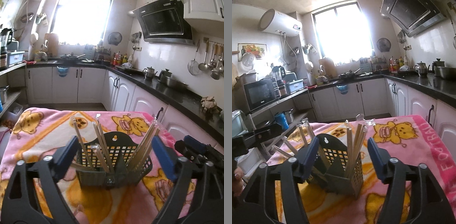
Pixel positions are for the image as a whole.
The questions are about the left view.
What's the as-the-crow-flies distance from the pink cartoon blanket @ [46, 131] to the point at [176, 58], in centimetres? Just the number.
141.2
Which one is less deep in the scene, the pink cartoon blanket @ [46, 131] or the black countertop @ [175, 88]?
pink cartoon blanket
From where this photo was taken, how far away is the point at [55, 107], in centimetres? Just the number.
151.6
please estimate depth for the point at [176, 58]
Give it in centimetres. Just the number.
98.7
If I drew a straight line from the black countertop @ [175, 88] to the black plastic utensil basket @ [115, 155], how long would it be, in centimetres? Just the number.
90.2
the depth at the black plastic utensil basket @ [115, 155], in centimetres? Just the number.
28.0
